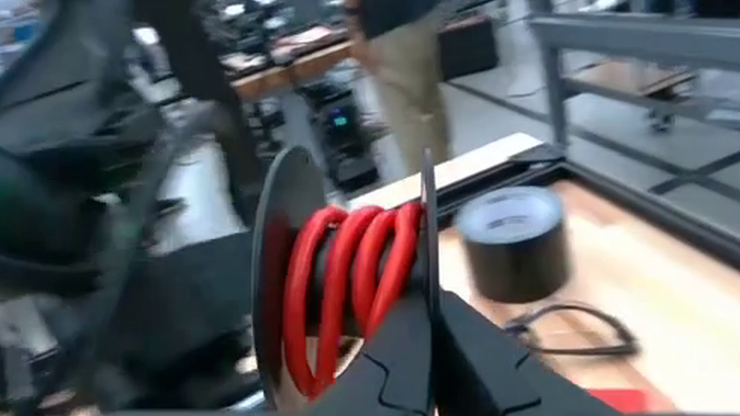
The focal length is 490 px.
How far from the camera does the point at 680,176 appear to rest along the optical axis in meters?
1.863

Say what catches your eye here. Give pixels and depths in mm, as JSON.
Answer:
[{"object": "small black spool", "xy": [339, 288], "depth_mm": 107}]

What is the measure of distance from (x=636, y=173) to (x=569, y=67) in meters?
0.518

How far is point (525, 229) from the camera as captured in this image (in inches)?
17.76

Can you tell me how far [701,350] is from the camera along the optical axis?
362 mm

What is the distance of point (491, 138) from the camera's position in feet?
9.235

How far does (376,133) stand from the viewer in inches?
134.09

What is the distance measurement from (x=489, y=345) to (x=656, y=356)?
1.227 ft

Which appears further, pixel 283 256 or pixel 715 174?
pixel 715 174

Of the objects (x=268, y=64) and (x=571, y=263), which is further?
(x=268, y=64)

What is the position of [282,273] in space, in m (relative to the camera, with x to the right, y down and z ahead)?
(-0.020, 0.015, 0.111)

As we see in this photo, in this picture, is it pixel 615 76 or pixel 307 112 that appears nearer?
pixel 615 76

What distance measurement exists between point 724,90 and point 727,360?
1375 millimetres

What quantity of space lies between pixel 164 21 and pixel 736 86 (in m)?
1.567

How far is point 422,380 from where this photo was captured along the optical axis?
0.211ft

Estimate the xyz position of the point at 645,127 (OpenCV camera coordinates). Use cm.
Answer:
(132.0, -38.3, 230.8)

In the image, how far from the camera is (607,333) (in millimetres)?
402

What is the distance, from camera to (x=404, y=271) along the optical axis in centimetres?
10.2
